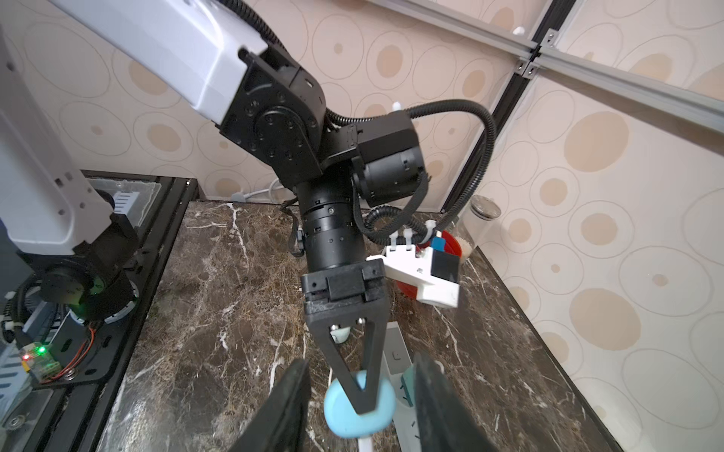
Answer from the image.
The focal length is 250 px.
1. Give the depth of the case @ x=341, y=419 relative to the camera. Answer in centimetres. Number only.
19.4
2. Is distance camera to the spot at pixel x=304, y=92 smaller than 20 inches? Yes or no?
Yes
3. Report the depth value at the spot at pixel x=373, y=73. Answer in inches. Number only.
21.5
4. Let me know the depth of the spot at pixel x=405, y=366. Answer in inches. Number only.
15.3
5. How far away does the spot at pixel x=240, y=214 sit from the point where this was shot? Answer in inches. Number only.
22.2
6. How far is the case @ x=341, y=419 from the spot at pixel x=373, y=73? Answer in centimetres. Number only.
56.7
